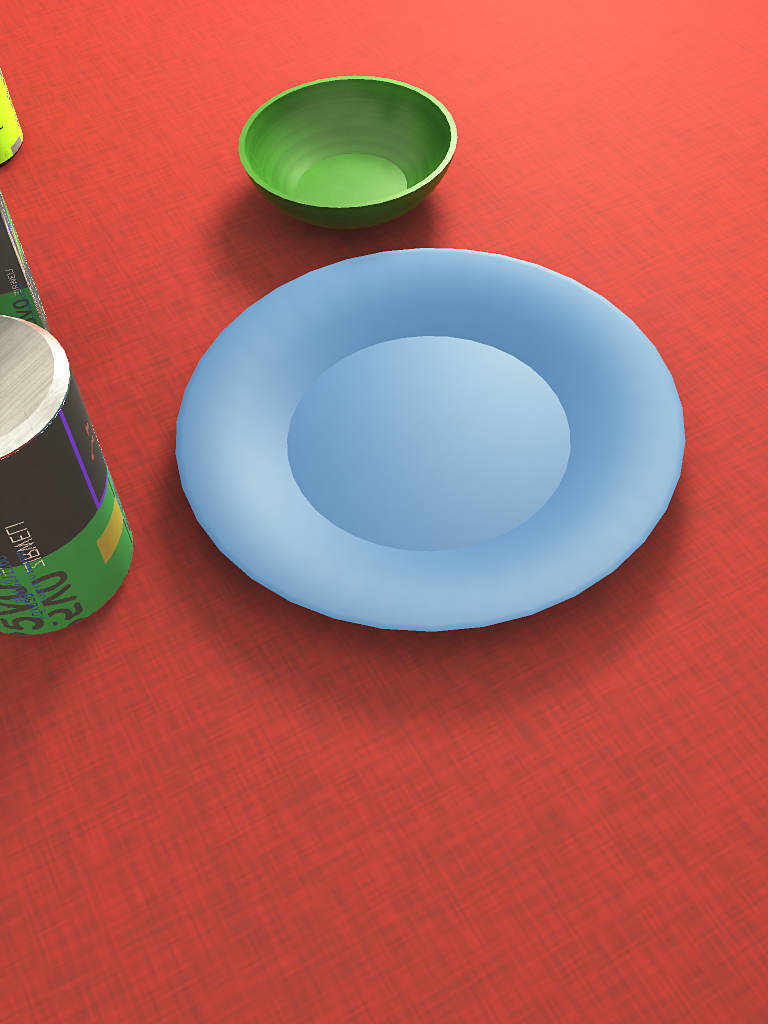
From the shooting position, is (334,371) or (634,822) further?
(334,371)

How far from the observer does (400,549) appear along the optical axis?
0.470 metres

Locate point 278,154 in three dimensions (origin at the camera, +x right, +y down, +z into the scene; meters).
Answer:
(-0.057, -0.193, 0.619)

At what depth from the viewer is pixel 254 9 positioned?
28.97 inches

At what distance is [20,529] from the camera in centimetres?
40.2

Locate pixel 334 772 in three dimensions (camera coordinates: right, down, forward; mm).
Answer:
(-18, 95, 416)

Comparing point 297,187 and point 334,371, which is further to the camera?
point 297,187

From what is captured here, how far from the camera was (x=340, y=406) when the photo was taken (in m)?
0.519

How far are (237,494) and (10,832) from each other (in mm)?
158

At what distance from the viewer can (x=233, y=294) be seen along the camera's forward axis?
57.4 centimetres

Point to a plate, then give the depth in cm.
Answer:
[430,439], 50.5 cm

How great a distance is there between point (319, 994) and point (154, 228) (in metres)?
0.400

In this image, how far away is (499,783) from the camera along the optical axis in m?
0.411

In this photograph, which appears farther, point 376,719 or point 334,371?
point 334,371

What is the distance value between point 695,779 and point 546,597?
0.085 meters

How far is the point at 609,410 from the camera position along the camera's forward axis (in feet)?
1.648

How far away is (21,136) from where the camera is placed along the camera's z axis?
0.651 m

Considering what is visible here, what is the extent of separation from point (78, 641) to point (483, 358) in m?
0.222
